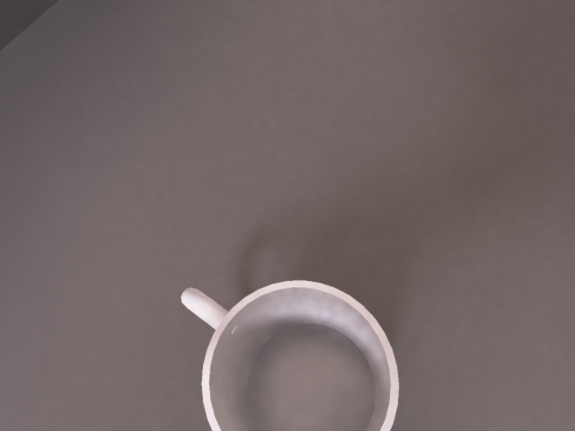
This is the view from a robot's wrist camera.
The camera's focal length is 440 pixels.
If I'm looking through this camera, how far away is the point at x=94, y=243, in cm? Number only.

30.5

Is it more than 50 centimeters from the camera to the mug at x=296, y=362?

no

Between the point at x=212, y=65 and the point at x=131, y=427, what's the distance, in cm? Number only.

27.6

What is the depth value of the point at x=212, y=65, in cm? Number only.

36.3

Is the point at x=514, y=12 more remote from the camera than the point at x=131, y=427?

yes

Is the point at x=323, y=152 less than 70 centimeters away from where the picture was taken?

yes

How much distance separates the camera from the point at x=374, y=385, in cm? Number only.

24.4

